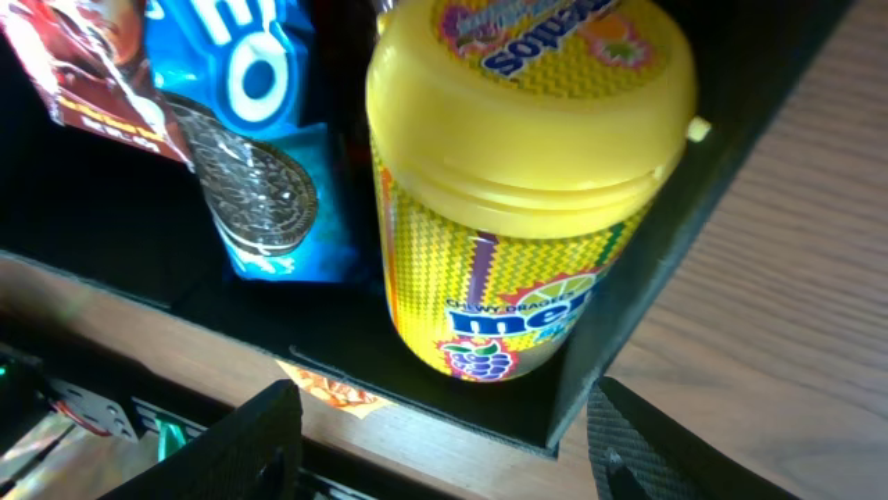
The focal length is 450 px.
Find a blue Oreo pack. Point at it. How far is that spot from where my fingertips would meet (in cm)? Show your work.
Where the fingertips would meet: pixel (438, 413), depth ≈ 9.5 cm
Blue Oreo pack: pixel (229, 46), depth ≈ 8.8 cm
Forward = object depth − fingertip depth = 8.8 − 9.5 = -0.7 cm
Right of the fingertips ≈ -4.1 cm
Down from the fingertips ≈ -7.4 cm
Straight-line distance = √(forward² + right² + down²) = √((-0.7)² + (-4.1)² + (-7.4)²) = 8.5 cm
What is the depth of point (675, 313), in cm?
17.7
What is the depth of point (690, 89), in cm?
6.8
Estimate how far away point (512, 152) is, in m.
0.064
